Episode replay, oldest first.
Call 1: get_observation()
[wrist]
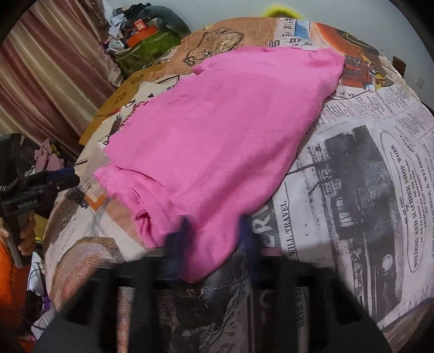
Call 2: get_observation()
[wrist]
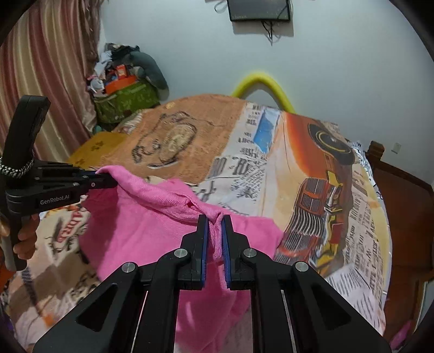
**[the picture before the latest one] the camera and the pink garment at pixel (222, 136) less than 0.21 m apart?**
yes

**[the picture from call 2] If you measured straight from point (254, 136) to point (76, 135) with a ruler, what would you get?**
1.661 m

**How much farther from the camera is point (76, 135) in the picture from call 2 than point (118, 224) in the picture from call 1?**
1.068 m

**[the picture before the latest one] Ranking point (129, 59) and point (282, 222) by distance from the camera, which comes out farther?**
point (129, 59)

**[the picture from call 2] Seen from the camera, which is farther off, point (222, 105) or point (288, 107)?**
point (288, 107)

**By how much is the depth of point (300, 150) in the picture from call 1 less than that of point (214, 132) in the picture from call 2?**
0.317 m

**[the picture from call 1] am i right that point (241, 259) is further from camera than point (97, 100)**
no

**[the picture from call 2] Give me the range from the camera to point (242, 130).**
0.434 m

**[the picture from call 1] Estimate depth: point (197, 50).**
0.461 m

